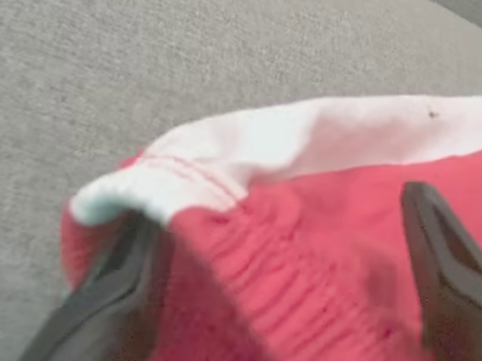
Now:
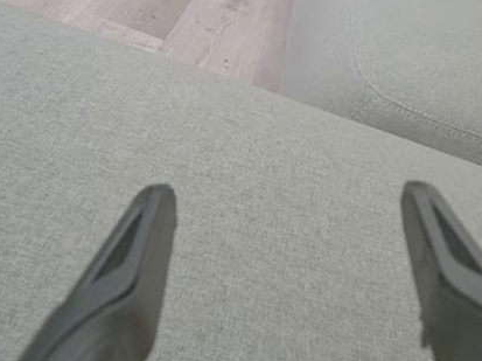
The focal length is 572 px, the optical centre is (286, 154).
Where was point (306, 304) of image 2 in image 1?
[35, 117]
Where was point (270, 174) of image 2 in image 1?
out of view
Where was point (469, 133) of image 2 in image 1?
out of view
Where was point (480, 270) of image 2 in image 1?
on the gripper
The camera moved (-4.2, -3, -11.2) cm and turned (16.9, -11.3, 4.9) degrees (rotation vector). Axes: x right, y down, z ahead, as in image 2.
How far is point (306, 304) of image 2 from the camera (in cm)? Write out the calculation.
In image 1: (35, 117)
Lens distortion: small
Corrected for the turn = (35, 117) rotated by (-16.9, 11.3, -4.9) degrees = (161, 302)
Parallax in x = 161 - 306 = -145 px
Pixels from centre = 161 - 286 = -125 px
Depth = (focal length · move right - pixels from centre · move ahead) / parallax = (572 · (-4.2) - (-125) · (-11.2)) / (-145) = (-2402.4 - 1400) / (-145) = -3802.4 / (-145) = 26.2 cm
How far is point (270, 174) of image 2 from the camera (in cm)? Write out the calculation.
In image 1: out of view, so can't triangulate
Depth by eye ≈ 33.3 cm
